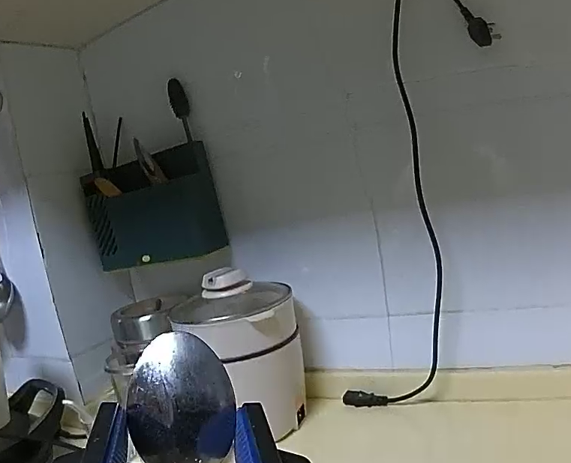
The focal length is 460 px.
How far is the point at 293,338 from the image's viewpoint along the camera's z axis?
1.926 ft

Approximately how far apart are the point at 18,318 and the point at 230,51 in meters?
0.572

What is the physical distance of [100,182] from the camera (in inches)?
27.09

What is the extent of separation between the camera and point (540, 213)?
0.525 meters

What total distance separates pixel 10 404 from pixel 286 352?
0.418 metres

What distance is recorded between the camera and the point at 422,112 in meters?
0.567

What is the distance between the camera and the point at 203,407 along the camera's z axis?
0.119m

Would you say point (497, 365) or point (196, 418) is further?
point (497, 365)

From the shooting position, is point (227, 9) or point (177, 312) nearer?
point (177, 312)

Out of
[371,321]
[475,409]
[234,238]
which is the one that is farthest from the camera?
[234,238]

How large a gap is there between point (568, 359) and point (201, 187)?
573 millimetres

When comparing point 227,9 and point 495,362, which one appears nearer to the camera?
point 495,362

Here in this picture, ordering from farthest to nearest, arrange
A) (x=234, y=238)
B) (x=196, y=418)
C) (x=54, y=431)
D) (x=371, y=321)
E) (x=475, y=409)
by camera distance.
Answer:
1. (x=234, y=238)
2. (x=371, y=321)
3. (x=475, y=409)
4. (x=54, y=431)
5. (x=196, y=418)

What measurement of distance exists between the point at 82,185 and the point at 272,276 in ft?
1.142

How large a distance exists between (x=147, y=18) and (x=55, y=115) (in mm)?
230

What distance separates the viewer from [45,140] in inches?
26.75

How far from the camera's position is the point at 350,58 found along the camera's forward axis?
1.948 feet

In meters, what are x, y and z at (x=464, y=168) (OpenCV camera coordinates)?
(0.230, -0.085, 0.559)

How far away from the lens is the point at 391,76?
576 millimetres

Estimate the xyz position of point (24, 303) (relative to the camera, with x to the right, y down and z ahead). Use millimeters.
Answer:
(-437, 115, 684)

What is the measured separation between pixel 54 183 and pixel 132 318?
26.0 centimetres

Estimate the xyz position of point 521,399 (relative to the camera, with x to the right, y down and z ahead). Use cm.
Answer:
(33.7, 20.8, 54.6)

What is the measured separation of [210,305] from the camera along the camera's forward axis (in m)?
0.577
